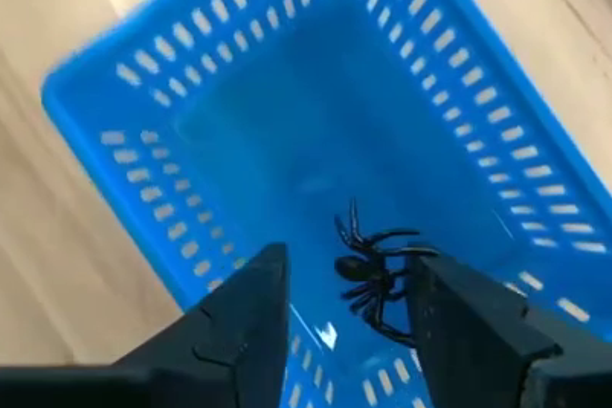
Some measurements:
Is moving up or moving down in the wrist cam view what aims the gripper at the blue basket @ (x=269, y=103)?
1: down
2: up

2

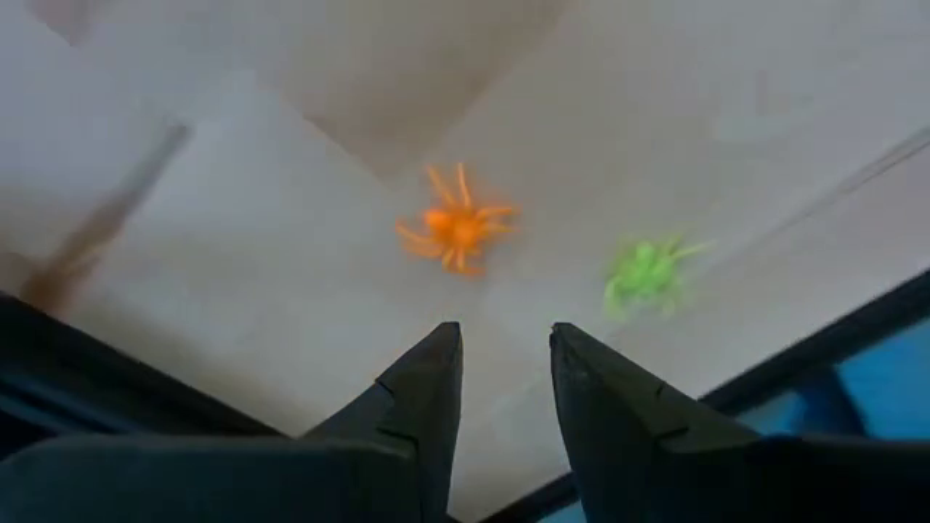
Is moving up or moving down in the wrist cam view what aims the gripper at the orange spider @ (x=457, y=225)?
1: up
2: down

1

